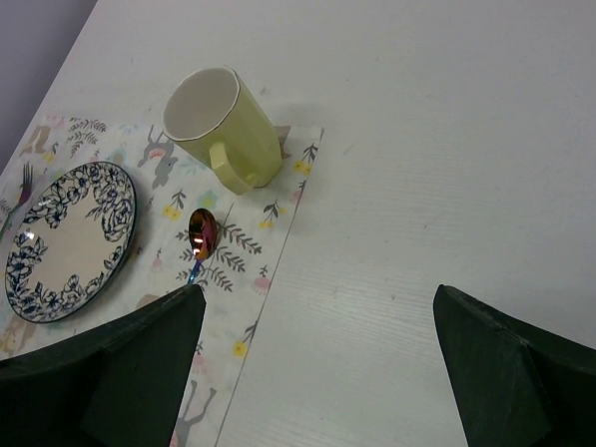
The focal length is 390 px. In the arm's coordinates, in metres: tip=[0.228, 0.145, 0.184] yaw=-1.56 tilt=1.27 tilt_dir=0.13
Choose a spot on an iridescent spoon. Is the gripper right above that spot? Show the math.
Iridescent spoon: at (203, 226)
Where the gripper would land: (405, 350)
Gap right in the image ≈ -0.192 m
Gap up in the image ≈ 0.129 m
Image right, in the arm's axes = (cos(yaw), sin(yaw)) = (cos(-1.56), sin(-1.56)) = (0.011, -1.000)
Image up, in the arm's axes = (-sin(yaw), cos(yaw)) = (1.000, 0.011)
Move = gap right × image right + gap up × image up = -0.192 × (0.011, -1.000) + 0.129 × (1.000, 0.011) = (0.127, 0.193) m
Goal = tip + move = (0.228, 0.145) + (0.127, 0.193) = (0.355, 0.338) m
Length of the move = √(0.127² + 0.193²) = 0.231 m
Lined up (within 0.02 m)? 0.231 ≥ 0.02, so no
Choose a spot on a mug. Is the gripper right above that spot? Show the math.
Mug: at (236, 139)
Where the gripper would land: (405, 350)
Gap right in the image ≈ -0.116 m
Gap up in the image ≈ 0.174 m
Image right, in the arm's axes = (cos(yaw), sin(yaw)) = (cos(-1.56), sin(-1.56)) = (0.011, -1.000)
Image up, in the arm's axes = (-sin(yaw), cos(yaw)) = (1.000, 0.011)
Move = gap right × image right + gap up × image up = -0.116 × (0.011, -1.000) + 0.174 × (1.000, 0.011) = (0.173, 0.118) m
Goal = tip + move = (0.228, 0.145) + (0.173, 0.118) = (0.401, 0.263) m
Length of the move = √(0.173² + 0.118²) = 0.209 m
Lined up (within 0.02 m)? 0.209 ≥ 0.02, so no
